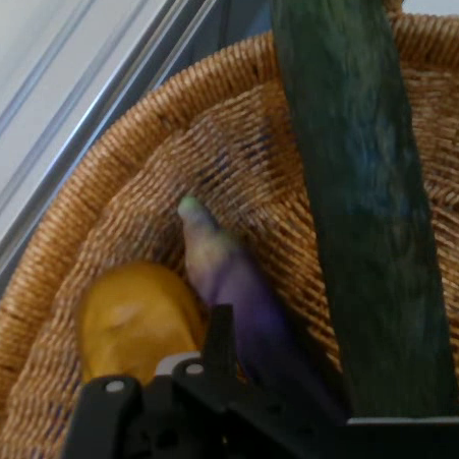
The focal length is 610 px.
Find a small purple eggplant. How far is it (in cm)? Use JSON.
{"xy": [234, 287], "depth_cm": 25.8}
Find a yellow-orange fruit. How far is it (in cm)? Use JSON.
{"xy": [136, 318], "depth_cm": 23.7}
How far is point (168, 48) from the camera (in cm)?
38.6
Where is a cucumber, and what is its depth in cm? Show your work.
Pixel: (360, 195)
Endpoints: (310, 203), (421, 181)
Span in the image = sqrt((421 - 310)^2 + (203 - 181)^2) = 113 px
True span ≈ 3.5 cm
Distance = focal length * true span / span in the image = 610 * 3.5 / 113 = 18.9 cm
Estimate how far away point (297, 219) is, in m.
0.29
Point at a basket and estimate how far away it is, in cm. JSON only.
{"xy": [81, 195], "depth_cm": 24.7}
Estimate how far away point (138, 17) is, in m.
0.38
